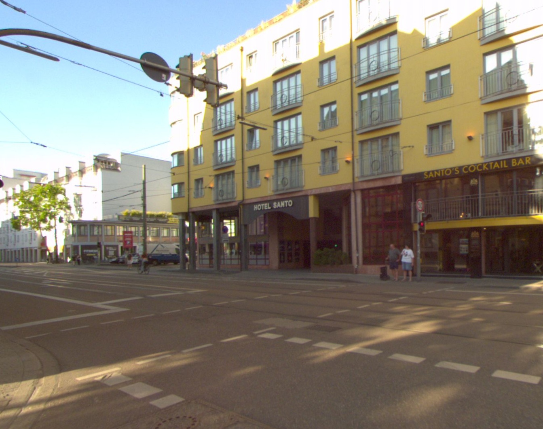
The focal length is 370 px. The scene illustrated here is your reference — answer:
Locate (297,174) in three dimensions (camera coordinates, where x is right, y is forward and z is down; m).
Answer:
(1.96, 24.45, -2.54)

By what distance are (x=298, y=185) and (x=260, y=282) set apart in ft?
24.2

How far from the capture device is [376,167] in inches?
777

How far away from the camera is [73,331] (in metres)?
9.30

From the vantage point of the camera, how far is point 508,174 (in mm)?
14657

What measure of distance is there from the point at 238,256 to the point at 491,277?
22.4 meters

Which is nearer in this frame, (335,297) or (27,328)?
(27,328)

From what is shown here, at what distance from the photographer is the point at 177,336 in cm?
778

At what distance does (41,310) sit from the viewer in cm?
1321

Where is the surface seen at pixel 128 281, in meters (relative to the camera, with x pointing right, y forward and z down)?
(-7.86, 23.68, 4.00)

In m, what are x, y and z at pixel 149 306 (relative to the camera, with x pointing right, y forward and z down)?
(-3.53, 12.26, 2.86)

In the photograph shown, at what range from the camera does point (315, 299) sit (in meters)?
12.1

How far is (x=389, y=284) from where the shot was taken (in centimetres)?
1642

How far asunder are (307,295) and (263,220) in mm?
18508

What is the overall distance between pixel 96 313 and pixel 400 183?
558 inches

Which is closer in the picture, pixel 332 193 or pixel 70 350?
pixel 70 350

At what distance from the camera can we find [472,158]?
1562 cm

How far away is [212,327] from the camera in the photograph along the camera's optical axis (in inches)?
333

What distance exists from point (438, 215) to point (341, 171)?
657 cm

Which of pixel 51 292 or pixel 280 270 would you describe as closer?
pixel 51 292

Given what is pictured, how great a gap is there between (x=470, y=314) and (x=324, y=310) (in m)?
3.76

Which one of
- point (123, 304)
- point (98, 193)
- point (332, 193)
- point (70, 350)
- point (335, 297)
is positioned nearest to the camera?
point (70, 350)

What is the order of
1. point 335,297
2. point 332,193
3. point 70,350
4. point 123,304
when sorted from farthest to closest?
point 332,193 > point 123,304 > point 335,297 > point 70,350
